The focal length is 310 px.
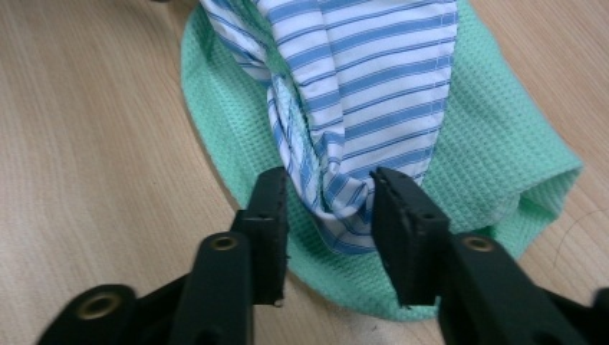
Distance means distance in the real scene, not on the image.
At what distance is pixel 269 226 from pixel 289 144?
0.105 ft

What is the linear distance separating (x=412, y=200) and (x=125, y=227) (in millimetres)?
103

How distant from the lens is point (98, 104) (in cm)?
13.1

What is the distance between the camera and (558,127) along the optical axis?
0.506 feet

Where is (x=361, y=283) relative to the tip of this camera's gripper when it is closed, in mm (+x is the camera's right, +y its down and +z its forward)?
(13, 35, 5)

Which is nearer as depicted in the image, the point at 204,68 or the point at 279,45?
the point at 279,45

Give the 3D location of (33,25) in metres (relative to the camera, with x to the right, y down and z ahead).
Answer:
(-0.121, -0.066, 0.139)

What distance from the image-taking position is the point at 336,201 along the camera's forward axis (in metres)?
0.10

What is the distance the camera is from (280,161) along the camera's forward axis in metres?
0.13

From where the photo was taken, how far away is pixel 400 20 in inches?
4.72

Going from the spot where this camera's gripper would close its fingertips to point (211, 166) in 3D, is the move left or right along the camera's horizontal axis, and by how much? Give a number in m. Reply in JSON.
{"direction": "left", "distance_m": 0.047}

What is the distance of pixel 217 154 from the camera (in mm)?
127

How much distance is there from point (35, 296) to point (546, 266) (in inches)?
7.72

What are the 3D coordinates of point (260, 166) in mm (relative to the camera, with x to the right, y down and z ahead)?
(-18, -3, 129)

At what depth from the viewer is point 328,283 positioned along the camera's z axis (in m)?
0.11

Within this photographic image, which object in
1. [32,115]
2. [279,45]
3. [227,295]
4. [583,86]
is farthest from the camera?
[583,86]

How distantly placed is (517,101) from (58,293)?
17.4cm

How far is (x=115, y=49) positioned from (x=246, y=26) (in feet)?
0.24

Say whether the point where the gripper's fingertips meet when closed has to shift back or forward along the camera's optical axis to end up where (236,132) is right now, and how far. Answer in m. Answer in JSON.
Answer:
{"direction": "forward", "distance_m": 0.020}

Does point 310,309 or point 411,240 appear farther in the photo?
point 310,309

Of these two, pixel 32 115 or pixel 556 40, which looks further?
pixel 556 40

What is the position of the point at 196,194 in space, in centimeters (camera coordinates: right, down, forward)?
(-4.3, 0.9, 12.4)

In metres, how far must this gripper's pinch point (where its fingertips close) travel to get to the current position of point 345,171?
0.02

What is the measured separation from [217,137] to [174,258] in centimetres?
5.0

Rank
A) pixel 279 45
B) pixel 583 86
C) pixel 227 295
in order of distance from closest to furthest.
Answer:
pixel 227 295
pixel 279 45
pixel 583 86

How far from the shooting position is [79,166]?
122 mm

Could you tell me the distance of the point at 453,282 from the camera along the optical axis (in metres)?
0.06
